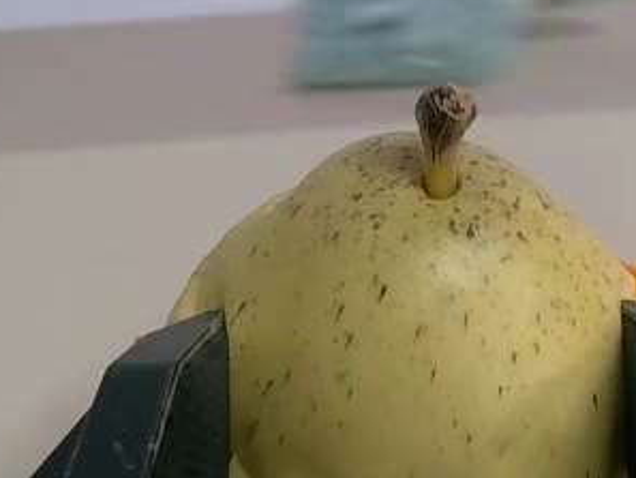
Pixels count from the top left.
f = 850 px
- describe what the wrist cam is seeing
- A yellow, speckled pear with a short stem fills much of the view, between dark gripper fingers. Behind it is a pale surface with a blurry light teal object near the top. A bit of orange shows at the right edge.
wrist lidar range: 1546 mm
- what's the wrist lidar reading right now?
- The wrist lidar reads 1546 mm.
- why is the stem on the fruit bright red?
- The stem isn't red, it's brown with a yellowish base.
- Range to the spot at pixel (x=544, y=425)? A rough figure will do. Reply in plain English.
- 86 millimeters.
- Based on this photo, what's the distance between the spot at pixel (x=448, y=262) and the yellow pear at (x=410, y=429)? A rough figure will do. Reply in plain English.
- It comes to 18 millimeters.
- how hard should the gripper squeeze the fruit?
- gently, so it doesn't bruise
